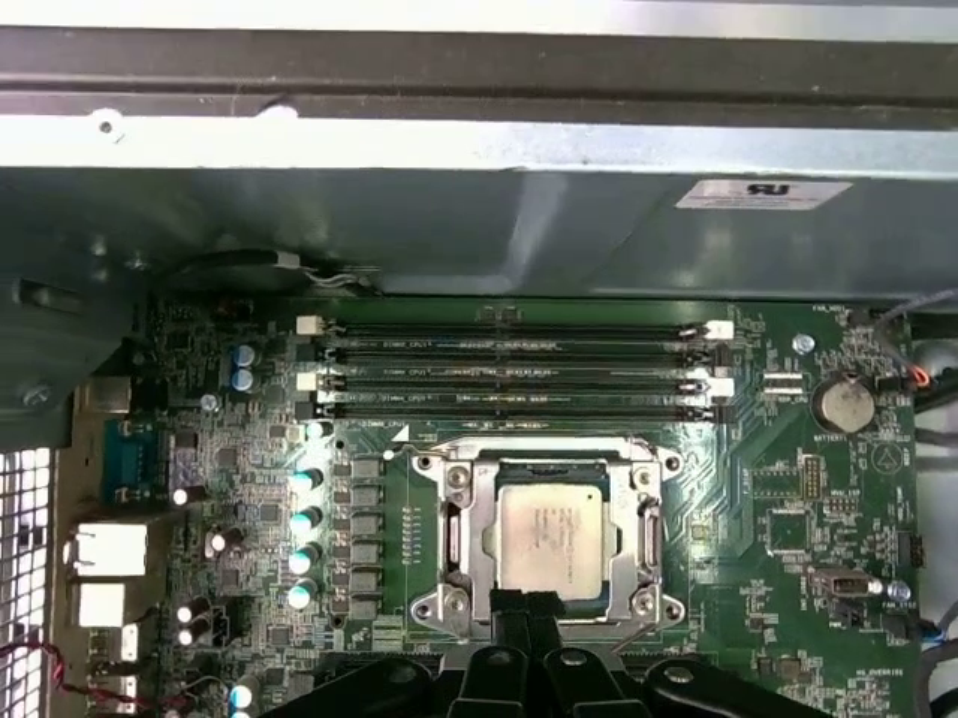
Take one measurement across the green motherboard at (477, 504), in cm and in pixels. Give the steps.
Real span ≈ 30.3 cm
Edge pixels: (108, 499), (913, 510)
Span in pixels = √((913 − 108)² + (510 − 499)²) = 805 px
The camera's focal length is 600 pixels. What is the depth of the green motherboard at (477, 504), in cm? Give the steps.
Depth = focal length × real span / span in pixels = 600 × 30.3 / 805 = 22.6 cm
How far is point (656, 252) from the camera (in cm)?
16.6
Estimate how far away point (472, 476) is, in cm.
22.0
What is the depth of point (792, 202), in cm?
12.5
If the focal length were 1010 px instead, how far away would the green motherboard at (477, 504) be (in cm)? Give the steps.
Depth = focal length × real span / span in pixels = 1010 × 30.3 / 805 = 38.0 cm
